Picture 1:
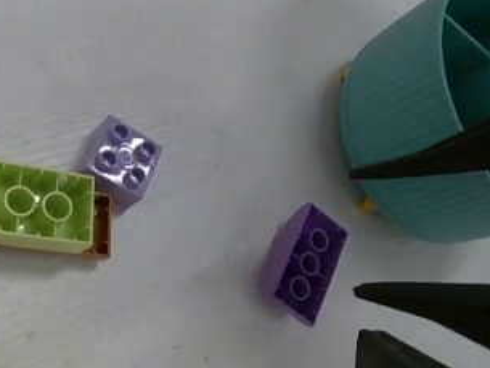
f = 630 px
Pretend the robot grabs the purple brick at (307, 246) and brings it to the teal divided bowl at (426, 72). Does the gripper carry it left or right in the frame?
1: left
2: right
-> 2: right
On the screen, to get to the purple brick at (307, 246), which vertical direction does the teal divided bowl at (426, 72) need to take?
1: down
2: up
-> 1: down
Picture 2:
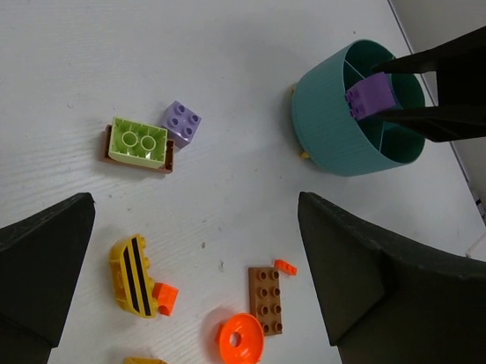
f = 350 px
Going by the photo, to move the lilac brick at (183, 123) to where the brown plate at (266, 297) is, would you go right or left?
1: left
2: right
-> 2: right
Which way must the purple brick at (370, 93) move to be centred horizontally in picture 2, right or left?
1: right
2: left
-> 2: left
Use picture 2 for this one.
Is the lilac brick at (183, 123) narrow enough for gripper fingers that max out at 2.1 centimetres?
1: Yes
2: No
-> 2: No
